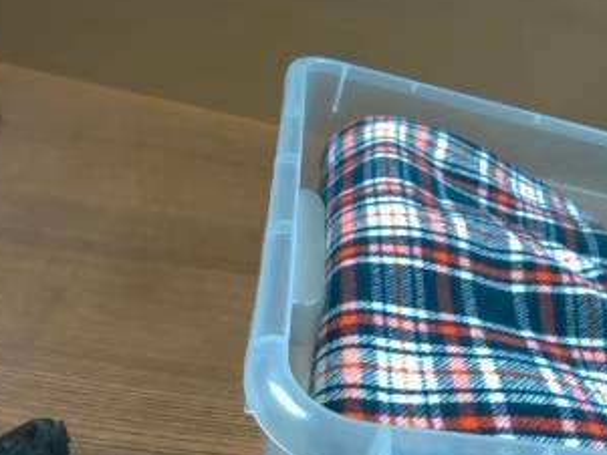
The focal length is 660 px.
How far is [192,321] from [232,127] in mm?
259

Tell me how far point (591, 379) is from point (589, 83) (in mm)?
413

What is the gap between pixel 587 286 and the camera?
0.873 feet

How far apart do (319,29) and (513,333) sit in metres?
0.387

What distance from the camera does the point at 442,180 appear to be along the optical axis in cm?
31.2

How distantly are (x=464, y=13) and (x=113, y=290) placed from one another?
14.47 inches

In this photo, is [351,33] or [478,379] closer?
[478,379]

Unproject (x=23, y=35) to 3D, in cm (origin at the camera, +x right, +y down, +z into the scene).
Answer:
(-23.0, -16.1, 57.8)

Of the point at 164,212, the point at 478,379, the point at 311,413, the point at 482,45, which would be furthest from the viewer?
the point at 482,45

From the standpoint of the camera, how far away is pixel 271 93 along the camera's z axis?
598 mm

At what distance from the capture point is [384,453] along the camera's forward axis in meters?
0.151

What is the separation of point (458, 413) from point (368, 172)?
0.123 m

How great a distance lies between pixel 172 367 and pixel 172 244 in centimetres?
10.6

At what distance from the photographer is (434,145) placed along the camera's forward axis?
1.079 ft

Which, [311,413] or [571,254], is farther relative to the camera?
[571,254]

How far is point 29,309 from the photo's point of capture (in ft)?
1.171

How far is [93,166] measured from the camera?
487mm

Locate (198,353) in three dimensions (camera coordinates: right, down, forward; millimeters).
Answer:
(-53, 66, 352)

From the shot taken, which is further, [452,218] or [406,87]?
[406,87]

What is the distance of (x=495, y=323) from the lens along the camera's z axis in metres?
0.245

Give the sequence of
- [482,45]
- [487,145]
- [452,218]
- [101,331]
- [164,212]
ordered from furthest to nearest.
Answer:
[482,45]
[164,212]
[487,145]
[101,331]
[452,218]

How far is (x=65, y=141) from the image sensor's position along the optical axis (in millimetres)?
508

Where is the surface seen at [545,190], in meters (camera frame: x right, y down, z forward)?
(0.137, -0.021, 0.356)
